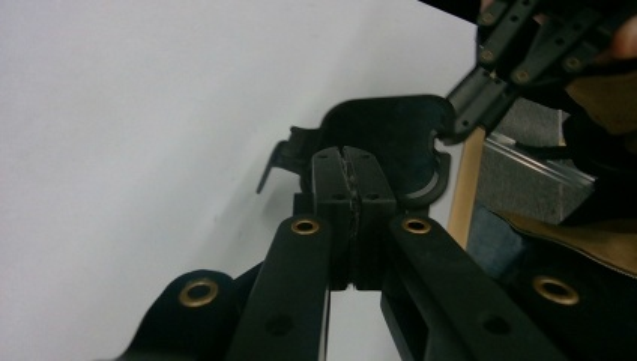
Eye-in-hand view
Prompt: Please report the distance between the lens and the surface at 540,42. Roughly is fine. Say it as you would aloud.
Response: seventeen centimetres

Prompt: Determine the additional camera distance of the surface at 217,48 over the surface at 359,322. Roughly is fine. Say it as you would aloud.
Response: eleven centimetres

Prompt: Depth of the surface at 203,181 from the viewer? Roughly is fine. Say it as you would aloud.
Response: twenty-six centimetres

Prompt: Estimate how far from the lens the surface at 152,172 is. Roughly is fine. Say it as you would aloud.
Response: twenty-five centimetres

